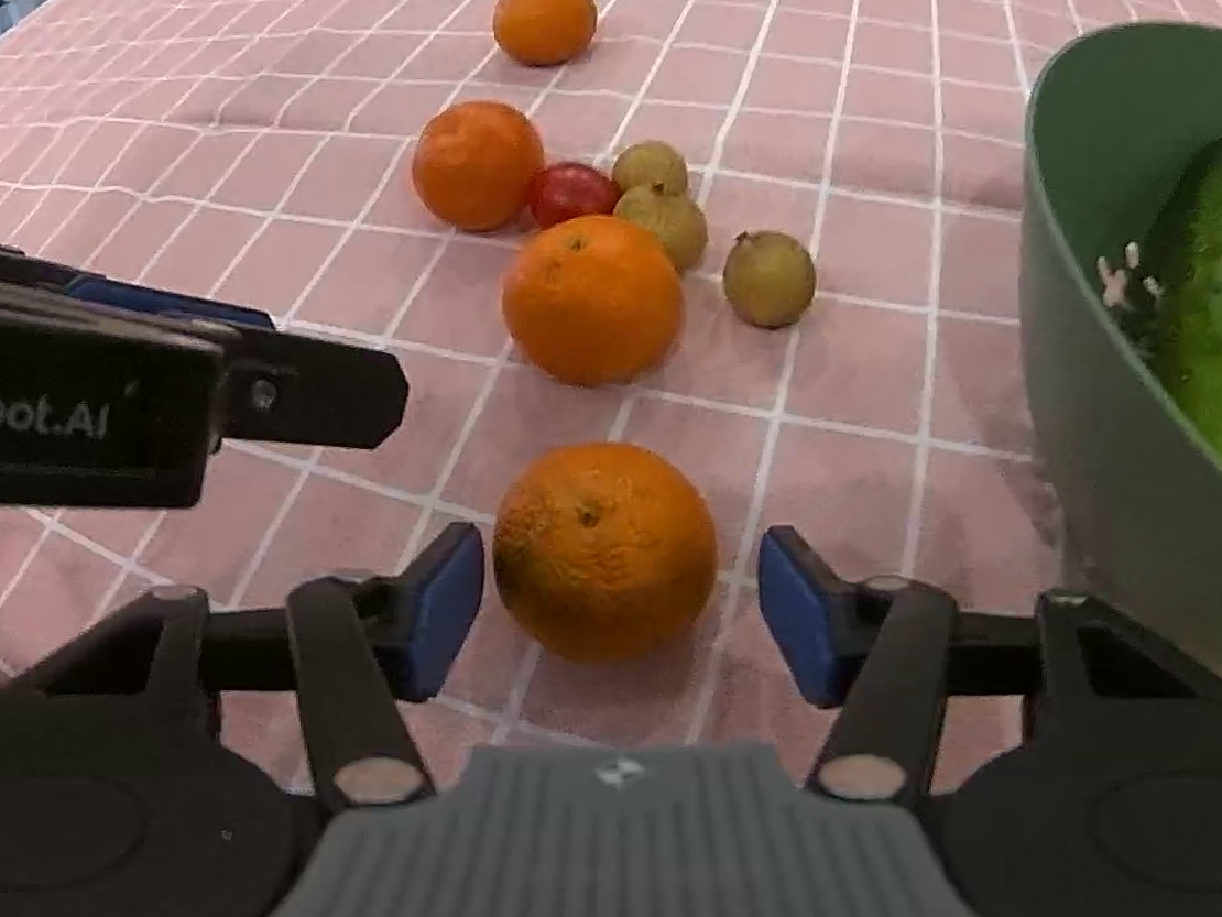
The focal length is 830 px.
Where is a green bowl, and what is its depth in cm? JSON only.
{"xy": [1176, 541], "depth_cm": 11.4}
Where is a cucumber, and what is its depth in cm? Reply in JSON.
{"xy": [1213, 243], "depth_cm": 17.3}
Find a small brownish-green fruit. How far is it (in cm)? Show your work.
Location: (766, 277)
Edge pixels: (770, 231), (770, 327)
Size in pixels = 327 - 231 = 96 px
Real size ≈ 2.6 cm
Distance from the camera = focal length × real size / size in pixels = 830 × 2.6 / 96 = 22.5 cm
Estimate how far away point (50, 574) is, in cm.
19.1
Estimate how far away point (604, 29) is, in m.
0.356
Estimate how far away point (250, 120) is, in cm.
33.4
